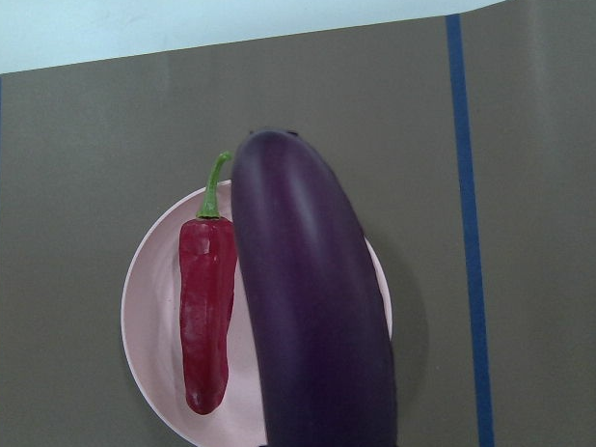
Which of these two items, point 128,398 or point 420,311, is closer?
point 420,311

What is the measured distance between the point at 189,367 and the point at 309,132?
0.641 feet

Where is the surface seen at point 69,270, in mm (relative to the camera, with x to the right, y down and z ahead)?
(-197, 41, 385)

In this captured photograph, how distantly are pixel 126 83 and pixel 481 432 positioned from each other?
1.286ft

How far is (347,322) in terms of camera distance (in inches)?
4.98

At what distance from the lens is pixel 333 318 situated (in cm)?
12.5

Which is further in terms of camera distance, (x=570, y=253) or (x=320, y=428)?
(x=570, y=253)

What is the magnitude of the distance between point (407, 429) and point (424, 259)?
0.123 metres

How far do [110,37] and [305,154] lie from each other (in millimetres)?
430

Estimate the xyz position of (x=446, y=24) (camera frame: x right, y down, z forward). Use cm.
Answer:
(11.2, -15.0, 34.0)

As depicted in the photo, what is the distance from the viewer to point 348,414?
12.1cm

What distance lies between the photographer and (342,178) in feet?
1.133

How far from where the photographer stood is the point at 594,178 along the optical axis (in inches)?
12.23

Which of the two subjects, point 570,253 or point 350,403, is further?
point 570,253

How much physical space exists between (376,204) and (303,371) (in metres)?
0.231

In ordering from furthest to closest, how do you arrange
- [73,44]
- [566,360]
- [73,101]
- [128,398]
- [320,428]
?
1. [73,44]
2. [73,101]
3. [128,398]
4. [566,360]
5. [320,428]

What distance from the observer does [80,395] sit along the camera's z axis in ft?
1.228

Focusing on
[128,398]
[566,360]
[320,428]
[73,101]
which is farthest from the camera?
[73,101]

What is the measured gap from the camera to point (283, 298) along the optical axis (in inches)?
4.95

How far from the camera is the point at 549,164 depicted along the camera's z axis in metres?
0.317

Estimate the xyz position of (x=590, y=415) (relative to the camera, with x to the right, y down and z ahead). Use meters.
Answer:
(0.197, 0.130, 0.300)

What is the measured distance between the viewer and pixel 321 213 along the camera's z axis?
0.461 feet

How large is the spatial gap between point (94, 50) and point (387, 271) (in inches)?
16.10
